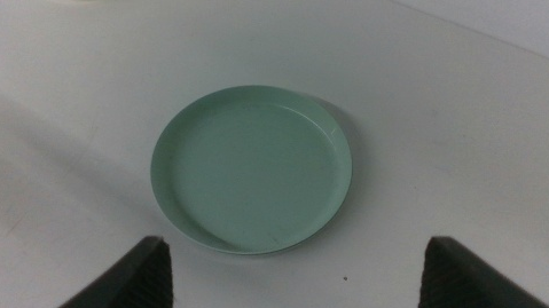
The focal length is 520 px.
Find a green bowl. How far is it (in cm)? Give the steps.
Position in the image: (251, 163)
Endpoints: (151, 170), (351, 170)
Span in pixels = 351 - 151 = 200 px
Actual span ~ 18.5 cm
Distance from the camera = focal length * actual span / span in pixels = 520 * 18.5 / 200 = 48.1 cm
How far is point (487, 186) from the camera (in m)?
0.471
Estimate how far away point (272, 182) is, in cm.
47.9
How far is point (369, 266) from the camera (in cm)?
43.1
